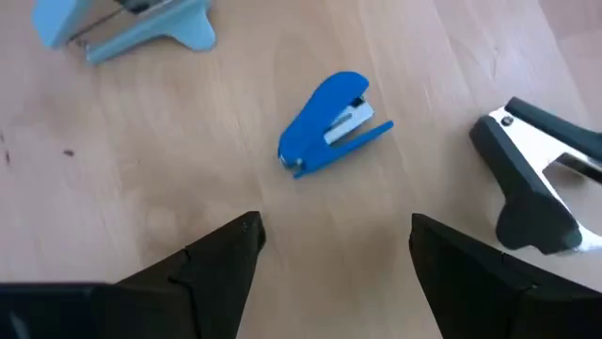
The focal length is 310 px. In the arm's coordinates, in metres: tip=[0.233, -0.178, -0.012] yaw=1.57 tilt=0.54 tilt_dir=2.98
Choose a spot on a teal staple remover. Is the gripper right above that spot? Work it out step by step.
Teal staple remover: at (105, 26)
Spot straight below the gripper: (331, 225)
Offset right in the image ≈ -0.080 m
Offset up in the image ≈ 0.068 m
Image right, in the arm's axes = (cos(yaw), sin(yaw)) = (cos(1.57), sin(1.57)) = (0.001, 1.000)
Image up, in the arm's axes = (-sin(yaw), cos(yaw)) = (-1.000, 0.001)
Move = offset right * image right + offset up * image up = -0.080 * (0.001, 1.000) + 0.068 * (-1.000, 0.001) = (-0.068, -0.080) m
Target = tip + move = (0.233, -0.178) + (-0.068, -0.080) = (0.165, -0.258) m
Distance to move = sqrt((-0.068)^2 + (-0.080)^2) = 0.105 m
Lined up (within 0.02 m)? 0.105 >= 0.02, so no
